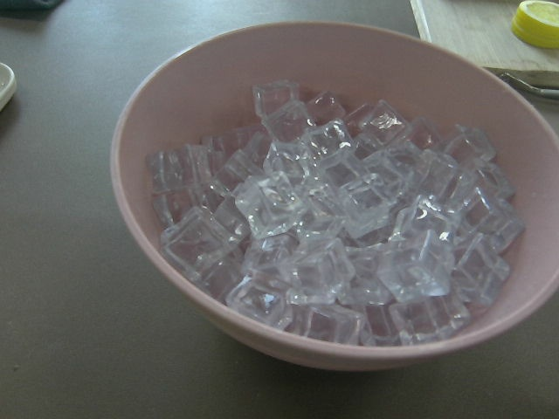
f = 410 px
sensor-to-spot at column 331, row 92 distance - 263 mm.
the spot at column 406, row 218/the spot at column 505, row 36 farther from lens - The spot at column 505, row 36.
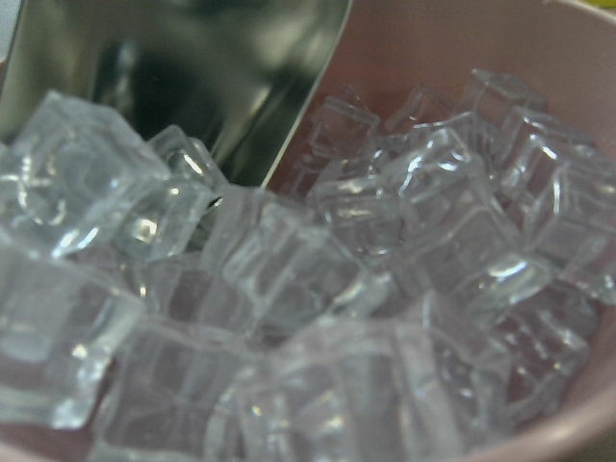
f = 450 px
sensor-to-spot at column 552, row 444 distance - 97 mm.
